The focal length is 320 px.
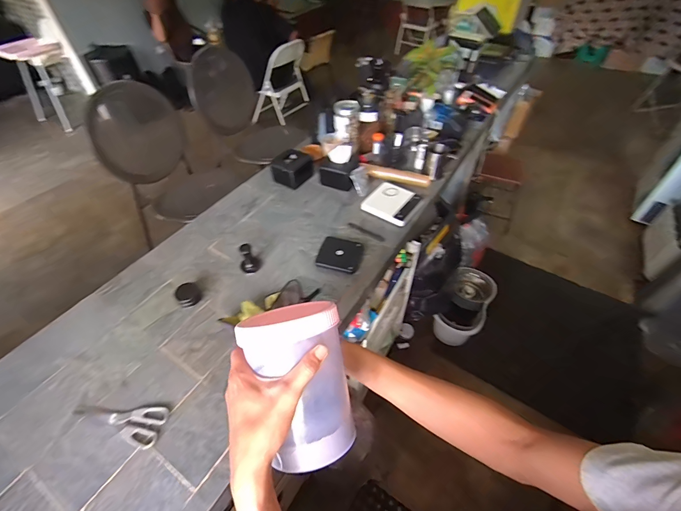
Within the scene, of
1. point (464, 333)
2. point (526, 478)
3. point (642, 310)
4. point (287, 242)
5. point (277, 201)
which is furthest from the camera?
point (642, 310)

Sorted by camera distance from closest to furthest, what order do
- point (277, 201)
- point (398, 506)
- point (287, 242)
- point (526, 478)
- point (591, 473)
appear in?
point (591, 473), point (526, 478), point (287, 242), point (277, 201), point (398, 506)

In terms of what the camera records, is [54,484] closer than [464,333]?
Yes

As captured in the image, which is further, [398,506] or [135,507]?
[398,506]

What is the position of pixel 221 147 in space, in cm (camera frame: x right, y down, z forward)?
(-67.2, -61.1, 183.3)

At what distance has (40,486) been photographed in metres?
0.609

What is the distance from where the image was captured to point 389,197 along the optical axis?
44.63 inches

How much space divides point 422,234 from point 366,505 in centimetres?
121.5

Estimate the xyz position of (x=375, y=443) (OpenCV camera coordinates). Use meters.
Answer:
(0.155, 0.842, 1.451)

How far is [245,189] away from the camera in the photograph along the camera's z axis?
1293 mm

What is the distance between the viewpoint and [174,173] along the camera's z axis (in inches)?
71.28

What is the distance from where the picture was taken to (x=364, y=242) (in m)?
1.021

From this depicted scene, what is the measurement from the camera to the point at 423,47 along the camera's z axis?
1607 mm

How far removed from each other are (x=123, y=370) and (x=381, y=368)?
0.636 m

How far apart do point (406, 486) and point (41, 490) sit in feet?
4.200

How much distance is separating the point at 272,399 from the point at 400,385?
0.238 metres

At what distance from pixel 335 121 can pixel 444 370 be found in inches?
55.80

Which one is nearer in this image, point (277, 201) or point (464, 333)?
point (277, 201)

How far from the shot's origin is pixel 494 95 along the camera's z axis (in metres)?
1.889

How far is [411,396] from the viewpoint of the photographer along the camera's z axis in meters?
0.497

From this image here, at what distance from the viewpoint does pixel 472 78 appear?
6.189ft

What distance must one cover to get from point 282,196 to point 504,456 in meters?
0.998

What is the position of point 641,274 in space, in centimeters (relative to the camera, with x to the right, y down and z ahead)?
(202.5, 12.8, 218.2)
